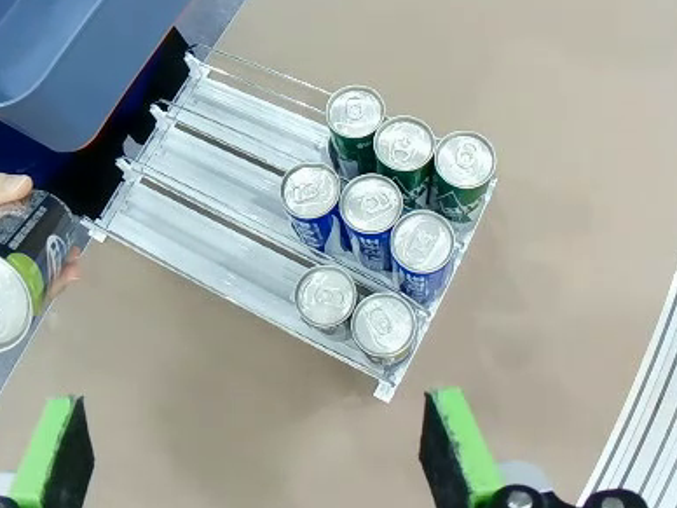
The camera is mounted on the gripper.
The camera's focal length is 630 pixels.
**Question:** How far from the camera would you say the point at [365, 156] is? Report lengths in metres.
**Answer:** 0.560 m

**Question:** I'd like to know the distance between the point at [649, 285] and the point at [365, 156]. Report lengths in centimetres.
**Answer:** 33.2 cm

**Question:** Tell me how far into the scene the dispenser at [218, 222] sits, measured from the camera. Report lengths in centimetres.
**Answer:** 66.6 cm

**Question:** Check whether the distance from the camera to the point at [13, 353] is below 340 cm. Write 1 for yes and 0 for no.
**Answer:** 1

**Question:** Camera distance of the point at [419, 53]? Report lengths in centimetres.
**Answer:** 70.0 cm

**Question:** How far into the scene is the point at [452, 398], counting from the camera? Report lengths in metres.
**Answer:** 0.139 m

